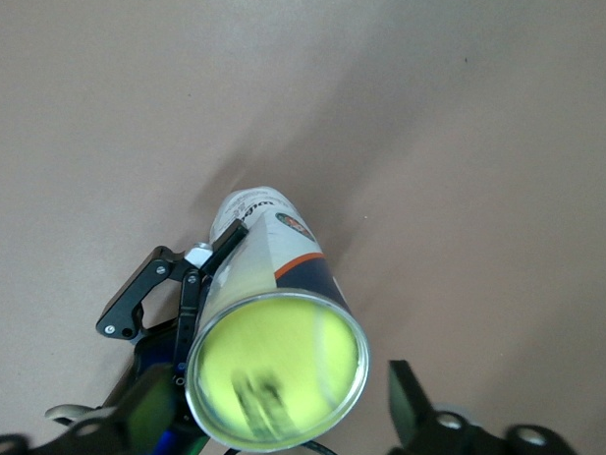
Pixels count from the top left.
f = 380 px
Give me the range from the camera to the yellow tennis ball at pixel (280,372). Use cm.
14.6 centimetres.
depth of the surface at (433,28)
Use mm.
307 millimetres.
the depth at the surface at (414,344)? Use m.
0.408 metres.
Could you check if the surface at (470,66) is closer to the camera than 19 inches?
Yes.
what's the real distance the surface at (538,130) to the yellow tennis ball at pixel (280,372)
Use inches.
13.2 inches.
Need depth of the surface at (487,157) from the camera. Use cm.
34.9 centimetres.
